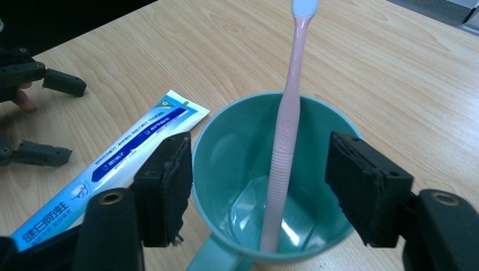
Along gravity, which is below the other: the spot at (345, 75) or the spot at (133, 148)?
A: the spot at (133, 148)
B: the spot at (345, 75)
B
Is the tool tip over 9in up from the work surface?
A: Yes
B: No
B
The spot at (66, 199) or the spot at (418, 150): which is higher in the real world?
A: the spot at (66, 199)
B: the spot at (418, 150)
A
